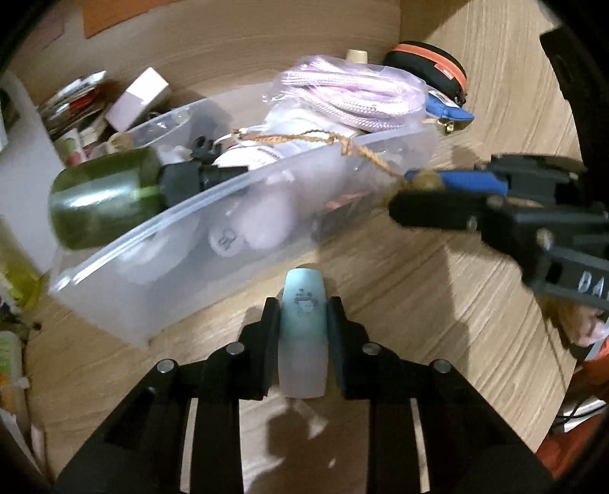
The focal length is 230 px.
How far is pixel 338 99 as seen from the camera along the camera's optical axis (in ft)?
0.422

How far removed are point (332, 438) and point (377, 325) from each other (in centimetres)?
6.9

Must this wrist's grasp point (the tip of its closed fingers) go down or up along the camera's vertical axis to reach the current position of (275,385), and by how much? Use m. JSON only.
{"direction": "down", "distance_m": 0.038}

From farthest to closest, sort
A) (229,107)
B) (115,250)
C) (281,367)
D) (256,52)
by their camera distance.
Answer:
(256,52), (229,107), (281,367), (115,250)

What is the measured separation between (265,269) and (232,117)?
16.5 cm

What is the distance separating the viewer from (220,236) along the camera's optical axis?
9.5 centimetres

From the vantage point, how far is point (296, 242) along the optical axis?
0.444ft

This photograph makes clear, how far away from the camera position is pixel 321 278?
0.139 m

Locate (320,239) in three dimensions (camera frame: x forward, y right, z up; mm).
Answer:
(152, 11, 3)

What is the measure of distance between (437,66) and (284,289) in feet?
1.265

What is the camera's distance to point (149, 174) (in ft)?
0.246

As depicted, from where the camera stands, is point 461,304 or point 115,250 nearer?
point 115,250

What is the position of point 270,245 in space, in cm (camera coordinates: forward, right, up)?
(12.3, -1.8, 0.0)

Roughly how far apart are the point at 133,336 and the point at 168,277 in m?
0.054

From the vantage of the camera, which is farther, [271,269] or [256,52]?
[256,52]

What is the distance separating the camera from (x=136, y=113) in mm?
165

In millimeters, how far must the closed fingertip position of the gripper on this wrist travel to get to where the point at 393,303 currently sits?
54

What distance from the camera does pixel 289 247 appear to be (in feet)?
0.446

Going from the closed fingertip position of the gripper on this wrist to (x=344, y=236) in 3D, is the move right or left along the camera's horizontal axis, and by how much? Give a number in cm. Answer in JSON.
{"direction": "right", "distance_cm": 2.9}

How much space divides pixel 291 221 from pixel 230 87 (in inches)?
10.82

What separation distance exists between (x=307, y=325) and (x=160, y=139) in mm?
211

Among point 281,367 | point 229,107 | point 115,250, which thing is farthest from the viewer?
point 229,107

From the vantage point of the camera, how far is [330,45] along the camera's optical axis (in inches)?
10.94

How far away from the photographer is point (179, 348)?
0.375ft

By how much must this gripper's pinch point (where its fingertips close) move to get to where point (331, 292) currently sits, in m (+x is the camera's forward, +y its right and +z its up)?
(0.007, 0.016, 0.006)

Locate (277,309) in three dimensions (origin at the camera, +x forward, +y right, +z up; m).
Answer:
(0.112, -0.013, -0.032)

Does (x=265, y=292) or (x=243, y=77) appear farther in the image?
(x=243, y=77)
